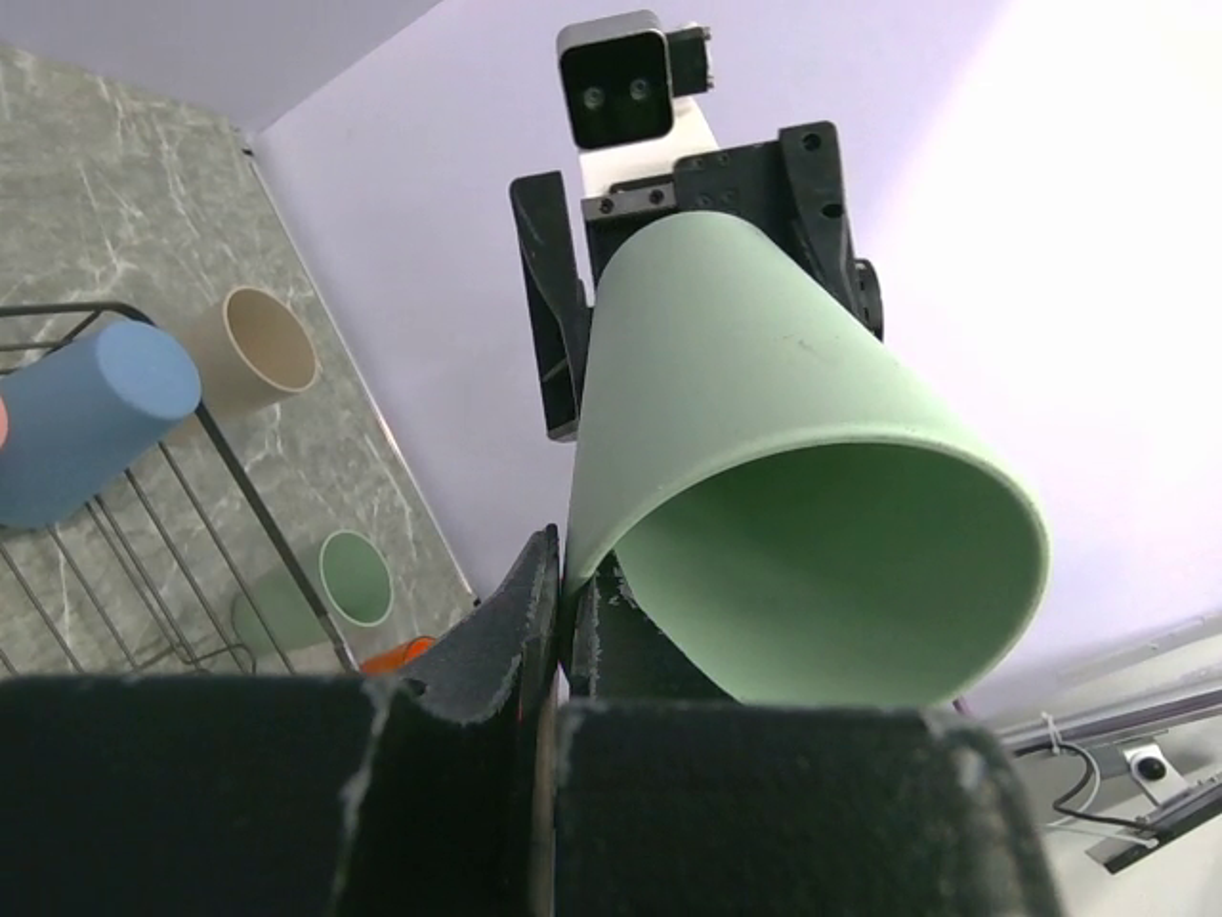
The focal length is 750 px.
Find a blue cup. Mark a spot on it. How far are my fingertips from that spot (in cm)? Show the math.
Where the fingertips would meet: at (578, 552), depth ~ 14.9 cm
Blue cup: at (100, 400), depth ~ 38.3 cm
Forward = object depth - fingertip depth = 38.3 - 14.9 = 23.4 cm
Right of the fingertips ~ -25.7 cm
Down from the fingertips ~ -5.0 cm
Straight-line distance = sqrt(forward**2 + right**2 + down**2) = sqrt(23.4**2 + (-25.7)**2 + (-5.0)**2) = 35.1 cm
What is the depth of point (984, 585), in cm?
13.9
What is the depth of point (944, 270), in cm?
79.7
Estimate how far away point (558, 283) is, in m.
0.25
